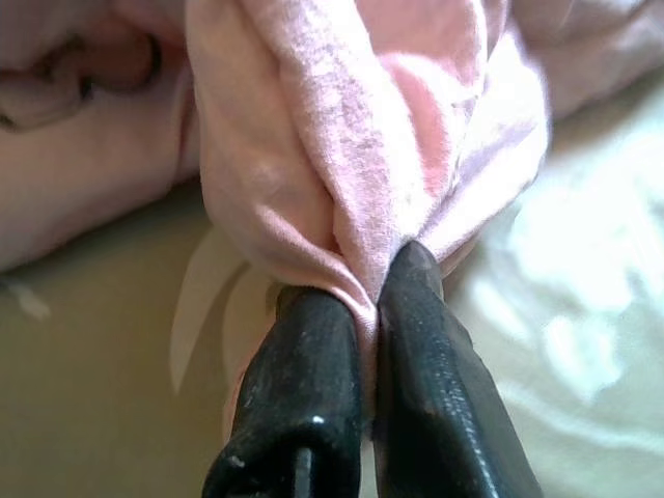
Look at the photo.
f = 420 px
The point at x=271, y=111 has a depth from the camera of 72 mm.
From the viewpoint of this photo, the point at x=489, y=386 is 61 mm away.
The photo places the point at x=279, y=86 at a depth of 71 mm.
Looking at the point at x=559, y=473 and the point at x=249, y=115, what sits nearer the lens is the point at x=249, y=115.
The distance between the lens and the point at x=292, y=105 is 70 mm.
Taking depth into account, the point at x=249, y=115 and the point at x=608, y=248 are 155 mm apart.
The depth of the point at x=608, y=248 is 161 mm.
